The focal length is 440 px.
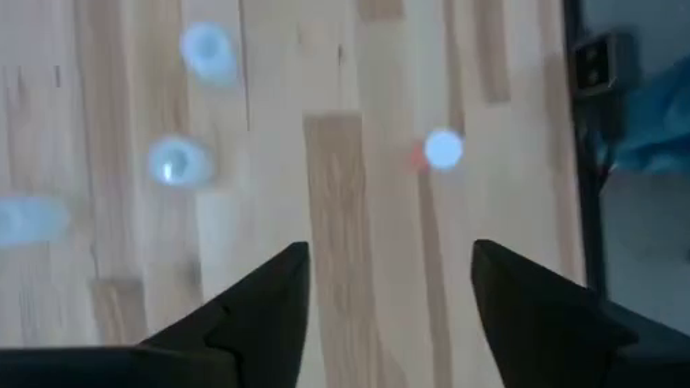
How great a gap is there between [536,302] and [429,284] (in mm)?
300

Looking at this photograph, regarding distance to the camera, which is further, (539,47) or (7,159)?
(539,47)

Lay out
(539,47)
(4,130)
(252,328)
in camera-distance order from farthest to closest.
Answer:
(539,47) > (4,130) > (252,328)

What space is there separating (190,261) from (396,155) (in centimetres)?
18.4

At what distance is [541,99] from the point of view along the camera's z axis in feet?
1.243

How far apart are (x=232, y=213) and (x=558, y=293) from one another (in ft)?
0.982

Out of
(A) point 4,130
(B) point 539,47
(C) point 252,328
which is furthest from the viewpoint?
(B) point 539,47

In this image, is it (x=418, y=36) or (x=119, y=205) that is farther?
(x=418, y=36)

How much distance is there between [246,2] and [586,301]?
0.347m

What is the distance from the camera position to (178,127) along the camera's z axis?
0.344 meters

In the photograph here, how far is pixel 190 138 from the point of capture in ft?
1.131

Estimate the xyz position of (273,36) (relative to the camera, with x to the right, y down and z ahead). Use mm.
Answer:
(-57, -127, 353)

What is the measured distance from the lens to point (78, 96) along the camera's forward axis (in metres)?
0.335

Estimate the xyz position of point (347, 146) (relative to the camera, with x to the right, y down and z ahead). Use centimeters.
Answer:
(0.2, -3.8, 35.9)

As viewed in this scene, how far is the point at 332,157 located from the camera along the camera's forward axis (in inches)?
14.09

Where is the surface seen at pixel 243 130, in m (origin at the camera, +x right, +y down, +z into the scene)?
(-0.080, -0.050, 0.350)

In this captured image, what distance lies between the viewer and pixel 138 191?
0.340 metres

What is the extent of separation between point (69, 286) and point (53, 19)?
0.663 feet

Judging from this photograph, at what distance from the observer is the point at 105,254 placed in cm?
33.7

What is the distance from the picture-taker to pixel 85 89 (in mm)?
336

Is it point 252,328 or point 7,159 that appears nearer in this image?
point 252,328

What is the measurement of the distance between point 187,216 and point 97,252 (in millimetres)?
71

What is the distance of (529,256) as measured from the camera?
1.237 feet
